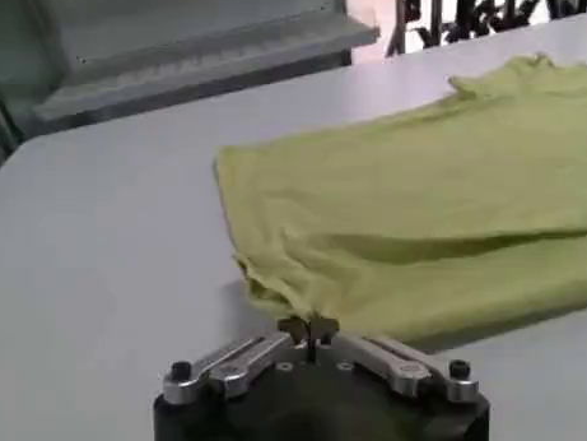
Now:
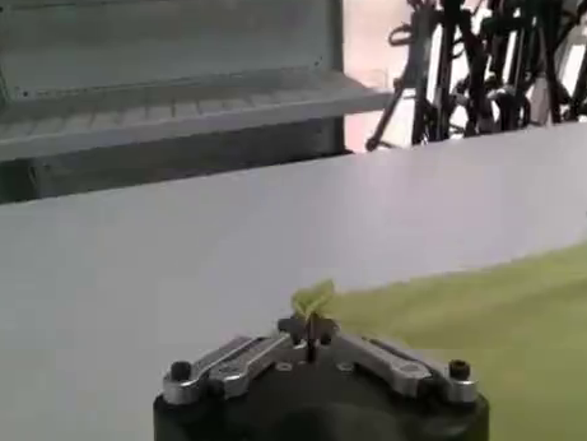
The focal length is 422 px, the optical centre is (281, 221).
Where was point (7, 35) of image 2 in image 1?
[65, 14]
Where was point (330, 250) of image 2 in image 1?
[275, 125]
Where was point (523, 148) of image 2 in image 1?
[436, 56]
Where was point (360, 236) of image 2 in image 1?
[296, 117]
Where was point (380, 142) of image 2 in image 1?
hidden
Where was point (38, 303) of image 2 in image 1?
[118, 162]
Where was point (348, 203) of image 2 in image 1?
[296, 101]
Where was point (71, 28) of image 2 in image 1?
[113, 2]
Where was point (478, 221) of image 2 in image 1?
[371, 102]
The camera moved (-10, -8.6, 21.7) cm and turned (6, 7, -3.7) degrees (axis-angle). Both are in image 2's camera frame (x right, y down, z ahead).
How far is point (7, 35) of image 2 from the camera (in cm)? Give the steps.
In image 1: (65, 14)
Lens distortion: small
Without the rotation = (65, 14) rotated by (-6, -7, 3.7) degrees = (21, 39)
Disparity in x = 21 - 7 = 14 px
Pixels from centre = 21 - 281 = -260 px
Depth = (focal length · move right - pixels from centre · move ahead) / disparity = (422 · (-10) - (-260) · 21.7) / 14 = (-4220 - (-5642)) / 14 = 1422 / 14 = 101.6 cm
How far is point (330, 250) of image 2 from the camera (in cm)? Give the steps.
In image 1: (275, 125)
Lens distortion: small
Without the rotation = (275, 125) rotated by (-6, -7, 3.7) degrees = (228, 168)
Disparity in x = 228 - 330 = -102 px
Pixels from centre = 228 - 281 = -53 px
Depth = (focal length · move right - pixels from centre · move ahead) / disparity = (422 · (-10) - (-53) · 21.7) / (-102) = (-4220 - (-1150.1)) / (-102) = -3069.9 / (-102) = 30.1 cm
